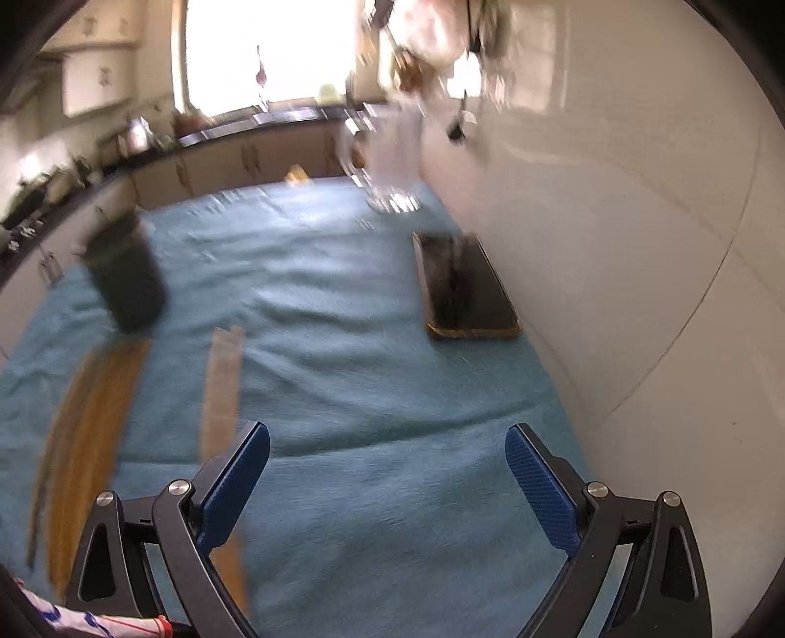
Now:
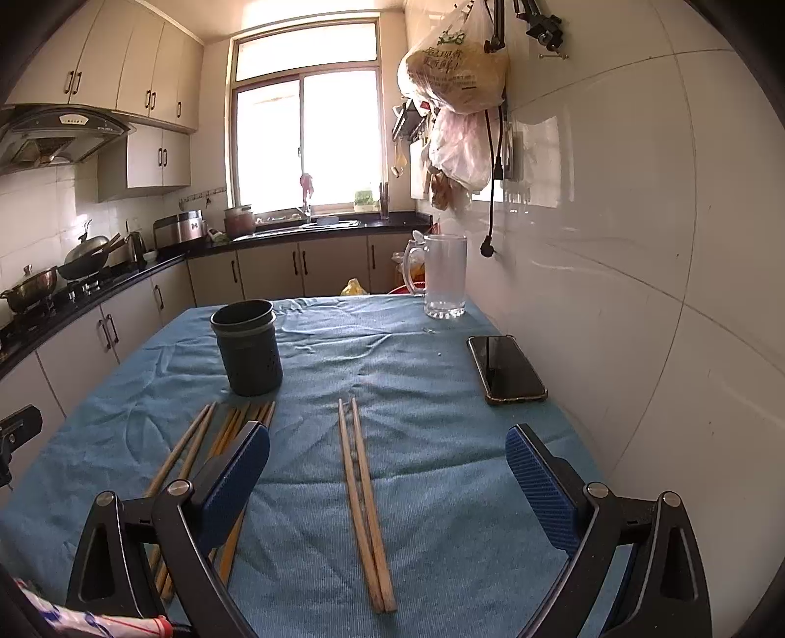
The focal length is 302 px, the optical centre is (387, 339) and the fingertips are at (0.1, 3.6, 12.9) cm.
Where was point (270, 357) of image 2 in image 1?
[144, 280]
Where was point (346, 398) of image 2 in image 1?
[231, 326]
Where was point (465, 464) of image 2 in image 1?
[380, 444]
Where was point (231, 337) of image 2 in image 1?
[98, 262]
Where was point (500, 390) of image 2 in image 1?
[452, 318]
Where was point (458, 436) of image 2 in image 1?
[376, 391]
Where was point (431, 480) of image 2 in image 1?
[323, 469]
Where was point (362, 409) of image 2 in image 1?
[248, 344]
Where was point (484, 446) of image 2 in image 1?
[412, 415]
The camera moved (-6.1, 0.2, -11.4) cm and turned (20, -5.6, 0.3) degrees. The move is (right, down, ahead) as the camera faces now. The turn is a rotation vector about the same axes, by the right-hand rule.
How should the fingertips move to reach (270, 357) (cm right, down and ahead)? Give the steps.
In image 1: (144, 280)
Lens distortion: too large to triangulate
Depth by eye ≈ 34.6 cm
Right of the camera ≈ -14.1 cm
Down from the camera ≈ 2.2 cm
From the fingertips = (right, down, depth) − fingertips = (-14.1, 2.2, 34.6) − (0.1, 3.6, 12.9) = (-14.2, -1.4, 21.7) cm
Is that point where the fingertips would close? no
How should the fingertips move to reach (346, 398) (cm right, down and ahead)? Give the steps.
In image 1: (231, 326)
Lens distortion: too large to triangulate
Depth by eye ≈ 34.7 cm
Right of the camera = (x − centre x) × depth ÷ focal length = (346 − 387) × 34.7 ÷ 302 = -4.7 cm
Down from the camera = (y − centre y) × depth ÷ focal length = (398 − 339) × 34.7 ÷ 302 = 6.8 cm
From the fingertips = (right, down, depth) − fingertips = (-4.7, 6.8, 34.7) − (0.1, 3.6, 12.9) = (-4.8, 3.2, 21.8) cm
Is that point where the fingertips would close? no
